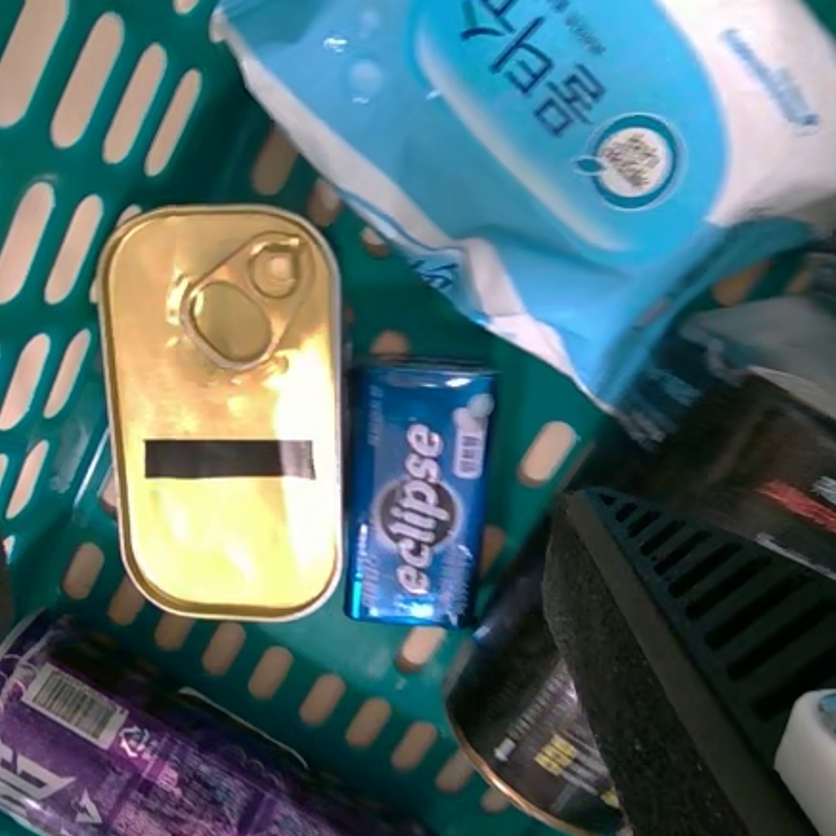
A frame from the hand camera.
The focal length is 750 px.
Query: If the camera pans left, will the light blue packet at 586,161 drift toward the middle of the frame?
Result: No
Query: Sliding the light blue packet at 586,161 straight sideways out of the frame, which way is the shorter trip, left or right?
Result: Right
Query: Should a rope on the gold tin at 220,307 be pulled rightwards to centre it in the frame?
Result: Yes
